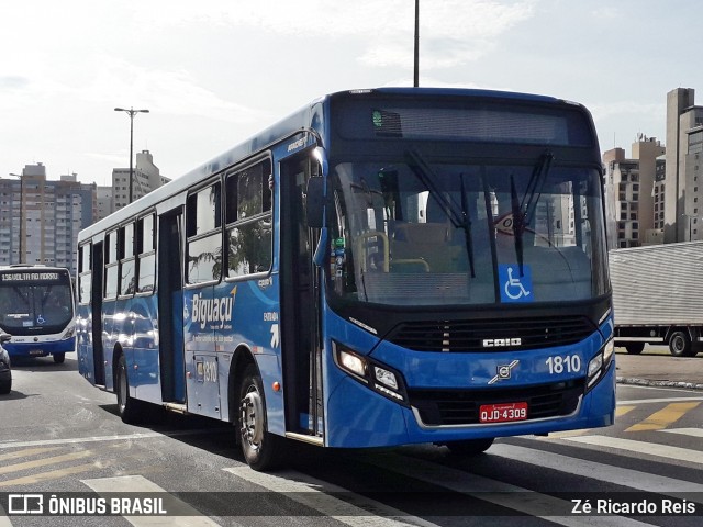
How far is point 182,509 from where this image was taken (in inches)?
312

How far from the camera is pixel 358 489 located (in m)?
8.75

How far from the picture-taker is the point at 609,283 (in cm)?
859

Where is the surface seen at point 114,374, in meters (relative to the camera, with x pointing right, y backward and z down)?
(-3.48, -16.14, 1.64)

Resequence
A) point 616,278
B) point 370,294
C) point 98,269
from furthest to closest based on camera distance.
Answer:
point 616,278 > point 98,269 > point 370,294

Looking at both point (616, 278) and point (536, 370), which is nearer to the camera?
point (536, 370)

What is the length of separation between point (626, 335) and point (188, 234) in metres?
25.9

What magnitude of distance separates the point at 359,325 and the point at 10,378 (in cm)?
1473

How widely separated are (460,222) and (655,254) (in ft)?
91.5

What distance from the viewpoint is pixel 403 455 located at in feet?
35.3

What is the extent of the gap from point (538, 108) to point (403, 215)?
1588mm

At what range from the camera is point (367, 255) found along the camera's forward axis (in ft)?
26.1

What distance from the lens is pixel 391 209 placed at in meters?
8.00

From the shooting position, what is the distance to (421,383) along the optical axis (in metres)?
7.74

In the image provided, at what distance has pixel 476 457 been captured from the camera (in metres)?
10.5

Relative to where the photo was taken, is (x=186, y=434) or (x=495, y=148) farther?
(x=186, y=434)

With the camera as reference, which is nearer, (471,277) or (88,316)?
(471,277)

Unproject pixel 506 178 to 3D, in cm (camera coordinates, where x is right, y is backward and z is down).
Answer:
(118, -834, -65)

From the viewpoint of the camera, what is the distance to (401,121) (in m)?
8.31

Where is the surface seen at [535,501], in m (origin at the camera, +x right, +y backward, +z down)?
(1.34, -8.00, 1.73)

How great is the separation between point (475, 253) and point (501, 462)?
2.87 metres

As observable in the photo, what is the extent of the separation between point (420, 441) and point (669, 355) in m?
27.6

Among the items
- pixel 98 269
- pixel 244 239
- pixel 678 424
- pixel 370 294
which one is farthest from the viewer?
pixel 98 269
